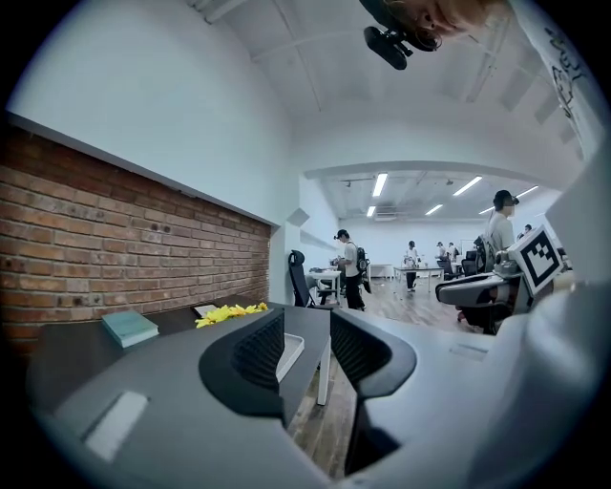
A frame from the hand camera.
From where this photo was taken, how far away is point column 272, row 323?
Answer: Its depth is about 97 mm.
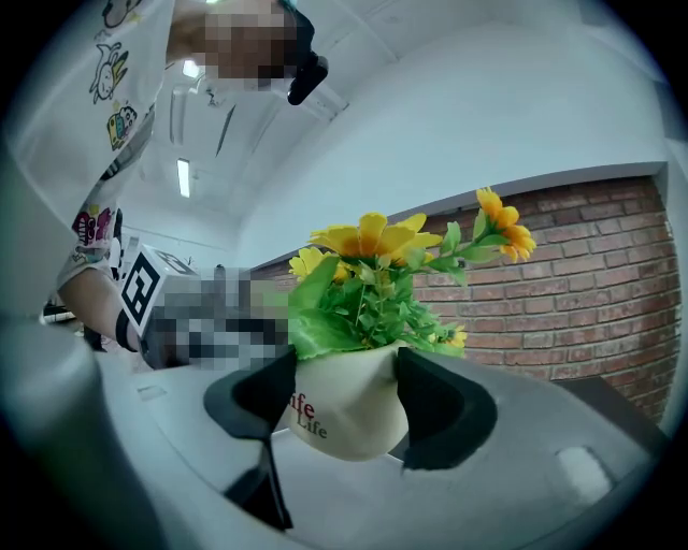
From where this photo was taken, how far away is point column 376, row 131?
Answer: Its depth is about 805 mm.
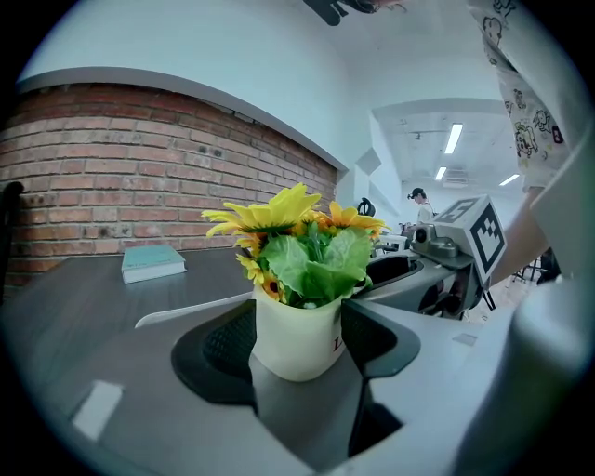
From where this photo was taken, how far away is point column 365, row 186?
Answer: Its depth is about 1350 mm.
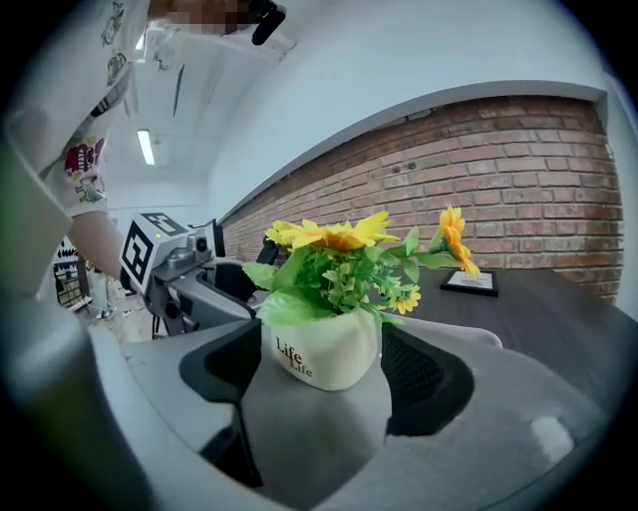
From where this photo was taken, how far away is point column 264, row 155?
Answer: Its depth is about 1094 mm.
